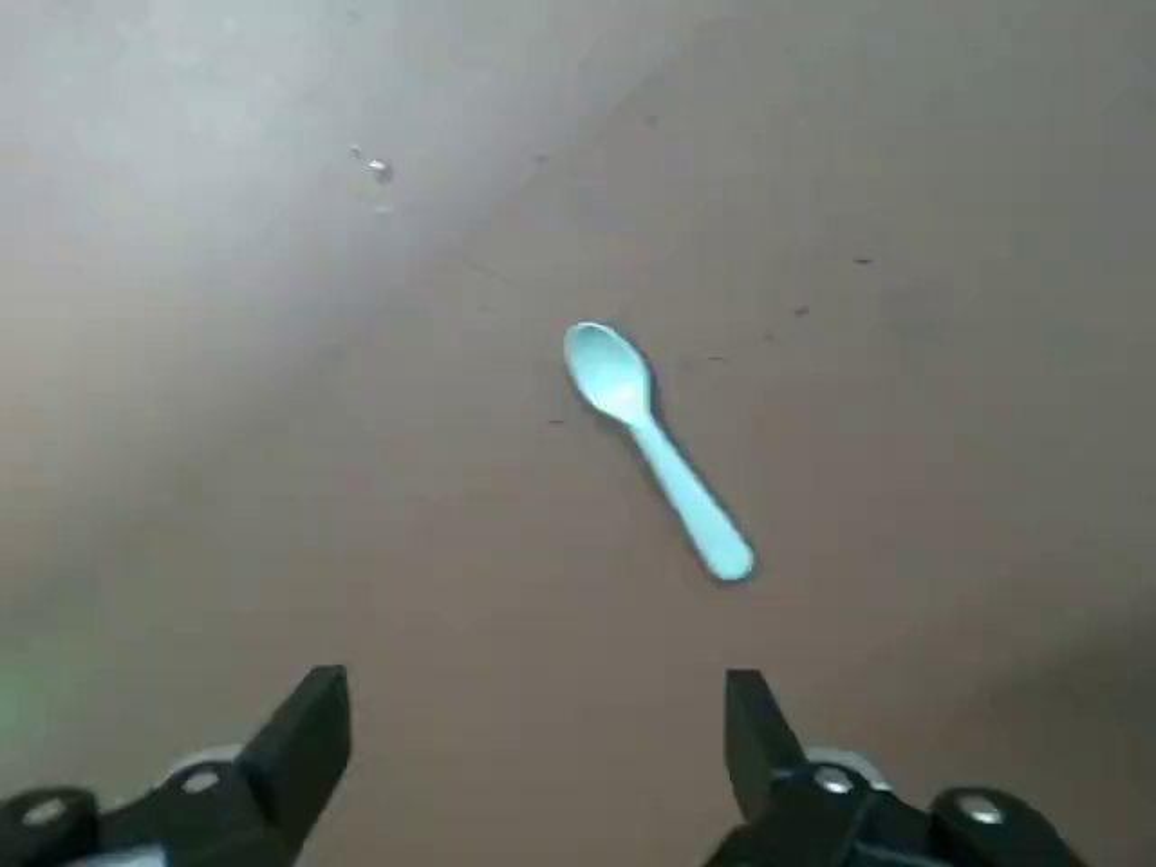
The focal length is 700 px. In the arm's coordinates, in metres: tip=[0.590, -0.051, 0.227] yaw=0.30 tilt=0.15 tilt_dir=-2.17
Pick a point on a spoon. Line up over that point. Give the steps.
Spoon: pixel (652, 450)
Where the gripper would land: (613, 455)
Offset right in the image ≈ 0.020 m
Offset up in the image ≈ 0.004 m
Image right, in the arm's axes = (cos(yaw), sin(yaw)) = (cos(0.30), sin(0.30)) = (0.955, 0.296)
Image up, in the arm's axes = (-sin(yaw), cos(yaw)) = (-0.296, 0.955)
Move = offset right * image right + offset up * image up = 0.020 * (0.955, 0.296) + 0.004 * (-0.296, 0.955) = (0.018, 0.010) m
New position = tip + move = (0.590, -0.051) + (0.018, 0.010) = (0.608, -0.041) m
Distance to move = sqrt(0.018^2 + 0.010^2) = 0.021 m
Lined up before moving (within 0.02 m)? 0.021 >= 0.02, so no
